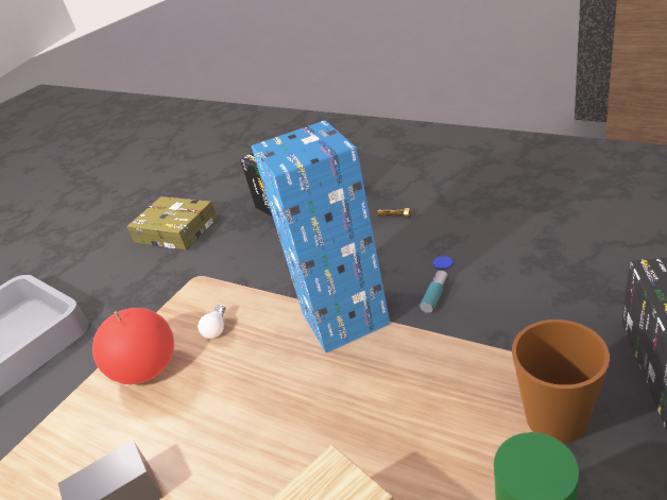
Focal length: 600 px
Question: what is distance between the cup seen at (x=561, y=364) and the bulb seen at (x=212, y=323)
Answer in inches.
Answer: 13.0

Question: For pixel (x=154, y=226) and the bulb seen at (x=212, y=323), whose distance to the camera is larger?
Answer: pixel (x=154, y=226)

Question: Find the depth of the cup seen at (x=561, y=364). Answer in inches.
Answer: 17.9

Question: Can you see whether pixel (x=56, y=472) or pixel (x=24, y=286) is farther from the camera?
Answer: pixel (x=24, y=286)

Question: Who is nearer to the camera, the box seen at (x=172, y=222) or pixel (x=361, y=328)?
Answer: pixel (x=361, y=328)

